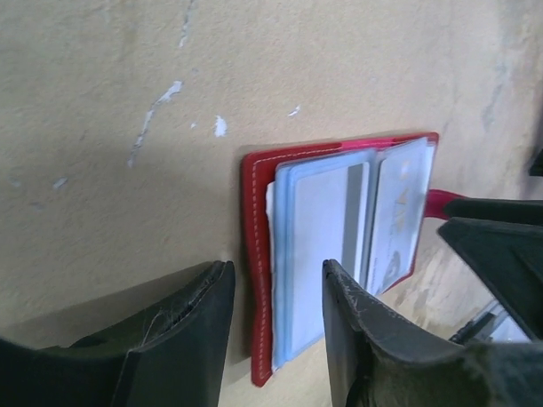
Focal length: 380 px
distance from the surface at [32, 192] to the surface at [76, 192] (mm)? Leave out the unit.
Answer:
11
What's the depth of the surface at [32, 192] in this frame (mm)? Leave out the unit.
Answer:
102
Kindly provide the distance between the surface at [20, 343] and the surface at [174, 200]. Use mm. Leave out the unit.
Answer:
58
